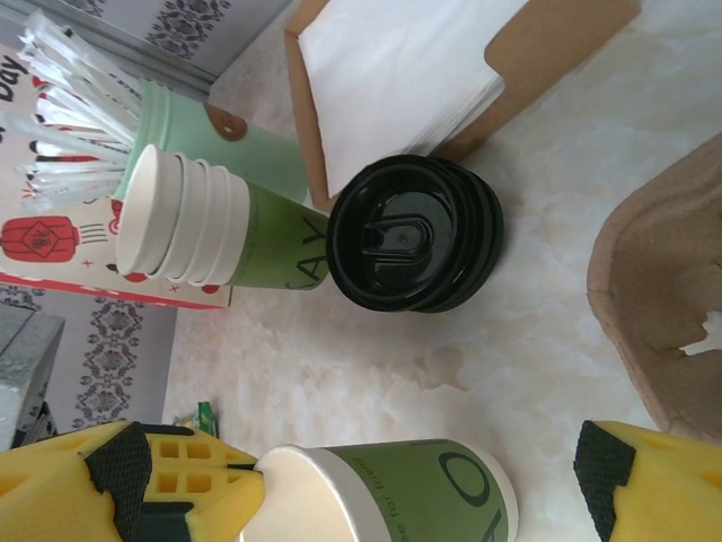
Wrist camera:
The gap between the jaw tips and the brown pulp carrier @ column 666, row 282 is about 14.9 centimeters.
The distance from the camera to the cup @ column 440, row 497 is 17.7 centimeters.
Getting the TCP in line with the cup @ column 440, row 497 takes 3.1 centimeters to the right and 8.5 centimeters down.
